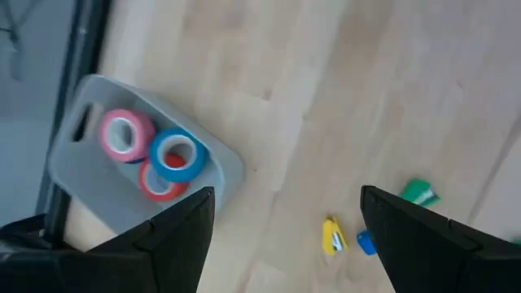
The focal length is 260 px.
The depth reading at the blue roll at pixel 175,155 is 332 mm.
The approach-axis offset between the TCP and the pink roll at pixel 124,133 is 197 mm.
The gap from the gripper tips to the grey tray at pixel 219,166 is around 142 mm.
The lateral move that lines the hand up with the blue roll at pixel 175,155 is 120 mm to the left.
